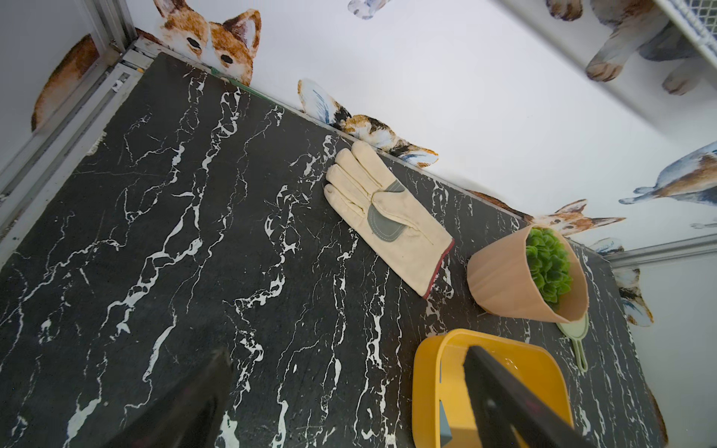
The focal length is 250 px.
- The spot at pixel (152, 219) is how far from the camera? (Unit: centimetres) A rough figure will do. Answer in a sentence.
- The spot at pixel (152, 219) appears at a camera distance of 29 centimetres.
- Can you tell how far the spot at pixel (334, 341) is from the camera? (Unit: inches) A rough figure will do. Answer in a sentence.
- In this image, the depth of the spot at pixel (334, 341) is roughly 13 inches.
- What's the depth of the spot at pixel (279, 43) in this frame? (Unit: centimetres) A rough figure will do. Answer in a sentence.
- In this image, the depth of the spot at pixel (279, 43) is roughly 36 centimetres.
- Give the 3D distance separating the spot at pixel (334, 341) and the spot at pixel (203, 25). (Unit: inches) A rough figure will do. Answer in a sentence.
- The spot at pixel (334, 341) and the spot at pixel (203, 25) are 18 inches apart.
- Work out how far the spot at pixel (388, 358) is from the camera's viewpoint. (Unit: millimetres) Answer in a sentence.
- The range from the camera to the spot at pixel (388, 358) is 346 millimetres.
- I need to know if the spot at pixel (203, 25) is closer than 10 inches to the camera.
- No
